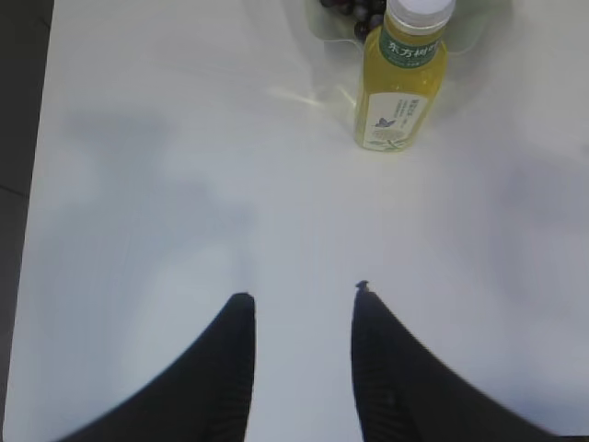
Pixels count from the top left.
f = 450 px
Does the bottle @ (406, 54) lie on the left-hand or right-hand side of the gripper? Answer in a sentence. The side of the gripper that the bottle @ (406, 54) is on is the right.
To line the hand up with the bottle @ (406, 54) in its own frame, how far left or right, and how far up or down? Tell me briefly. Go 71 millimeters to the right and 58 millimeters up.
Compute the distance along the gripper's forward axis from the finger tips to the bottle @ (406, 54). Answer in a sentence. For the fingertips to be even with the bottle @ (406, 54), the arm must advance 223 millimeters.
